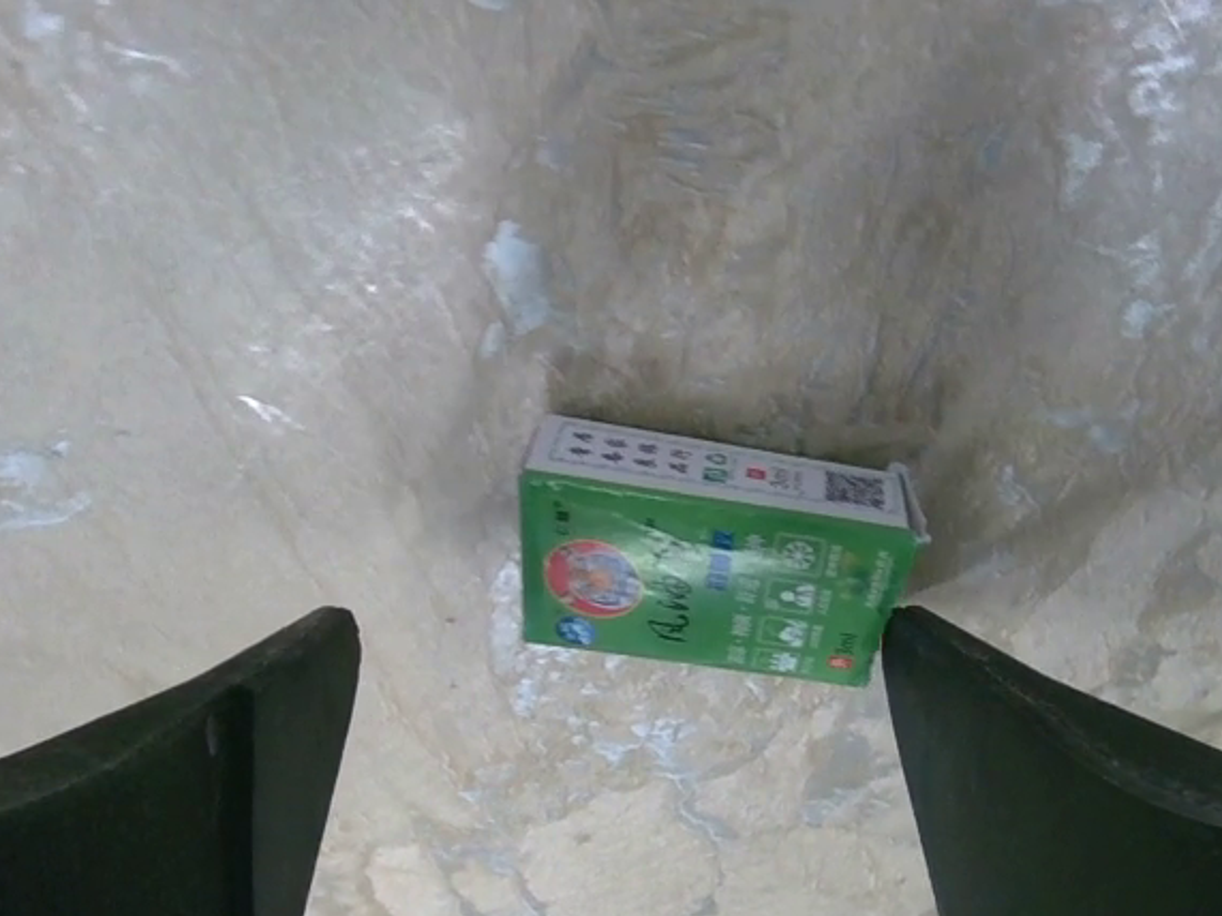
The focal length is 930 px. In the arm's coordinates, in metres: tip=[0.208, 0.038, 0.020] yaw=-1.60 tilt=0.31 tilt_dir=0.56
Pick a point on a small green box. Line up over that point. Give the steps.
Small green box: pixel (715, 555)
Spot straight below the gripper: (619, 623)
Offset right in the image: about 0.014 m
Offset up in the image: about 0.019 m
Image right, in the arm's axes = (cos(yaw), sin(yaw)) = (cos(-1.60), sin(-1.60)) = (-0.029, -1.000)
Image up, in the arm's axes = (-sin(yaw), cos(yaw)) = (1.000, -0.029)
Move = offset right * image right + offset up * image up = 0.014 * (-0.029, -1.000) + 0.019 * (1.000, -0.029) = (0.019, -0.015) m
Goal = tip + move = (0.208, 0.038) + (0.019, -0.015) = (0.227, 0.023) m
Length of the move = sqrt(0.019^2 + (-0.015)^2) = 0.024 m
Lined up to begin with (within 0.02 m)? 0.024 >= 0.02, so no
